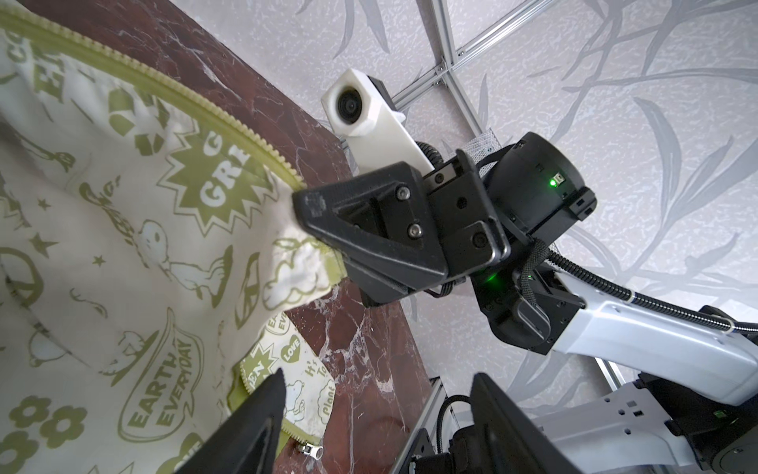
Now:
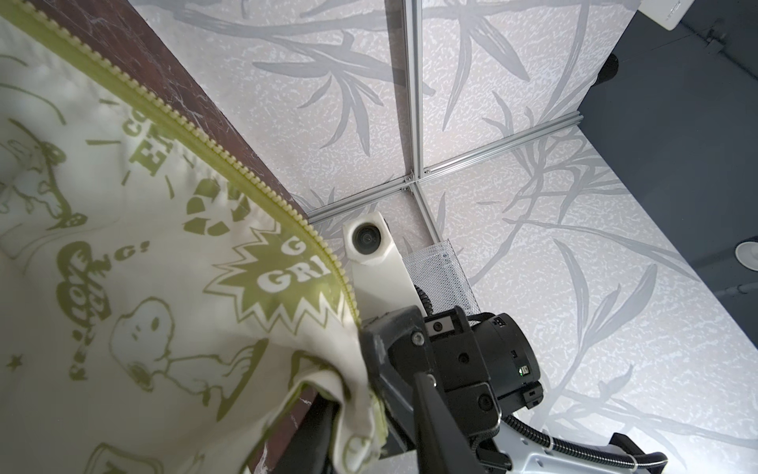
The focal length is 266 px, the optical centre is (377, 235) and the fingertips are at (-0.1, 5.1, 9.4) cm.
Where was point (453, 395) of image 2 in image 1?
[448, 240]
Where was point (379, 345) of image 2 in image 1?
[315, 200]
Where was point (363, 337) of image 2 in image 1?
[295, 197]
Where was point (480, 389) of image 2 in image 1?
[474, 228]
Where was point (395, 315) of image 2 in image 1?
[365, 173]
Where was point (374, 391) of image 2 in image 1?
[323, 241]
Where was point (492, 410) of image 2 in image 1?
[487, 245]
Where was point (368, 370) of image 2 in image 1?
[300, 224]
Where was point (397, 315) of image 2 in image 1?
[367, 173]
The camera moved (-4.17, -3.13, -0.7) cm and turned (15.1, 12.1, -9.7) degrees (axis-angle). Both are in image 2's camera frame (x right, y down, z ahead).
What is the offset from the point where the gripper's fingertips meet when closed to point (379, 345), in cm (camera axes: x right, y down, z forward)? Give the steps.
Match in image 1: (315, 200)
Lens distortion: small
Corrected for the turn = (315, 200) rotated by (-15.1, -12.1, 9.7) degrees = (254, 255)
Disparity in x = 254 - 379 = -125 px
Pixels from centre = 254 - 377 = -123 px
Depth = (focal length × move right - pixels from centre × move ahead) / disparity = (266 × (-4.17) - (-123) × (-0.7)) / (-125) = (-1109.22 - 86.1) / (-125) = -1195.32 / (-125) = 9.6 cm
Right of the camera ≈ 0.1 cm
Down from the camera ≈ 3.7 cm
From the fingertips = (right, down, depth) - fingertips = (0.1, 3.7, 9.6) - (-0.1, 5.1, 9.4) = (0.2, -1.4, 0.2) cm
Is that point where the fingertips would close? maybe
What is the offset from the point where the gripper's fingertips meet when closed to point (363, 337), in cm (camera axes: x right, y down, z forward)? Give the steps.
Match in image 1: (295, 197)
Lens distortion: small
Corrected for the turn = (295, 197) rotated by (-15.1, -12.1, 9.7) degrees = (232, 248)
Disparity in x = 232 - 363 = -131 px
Pixels from centre = 232 - 377 = -145 px
Depth = (focal length × move right - pixels from centre × move ahead) / disparity = (266 × (-4.17) - (-145) × (-0.7)) / (-131) = (-1109.22 - 101.5) / (-131) = -1210.72 / (-131) = 9.2 cm
Right of the camera ≈ -0.5 cm
Down from the camera ≈ 3.3 cm
From the fingertips = (right, down, depth) - fingertips = (-0.5, 3.3, 9.2) - (-0.1, 5.1, 9.4) = (-0.4, -1.8, -0.2) cm
Is that point where the fingertips would close? maybe
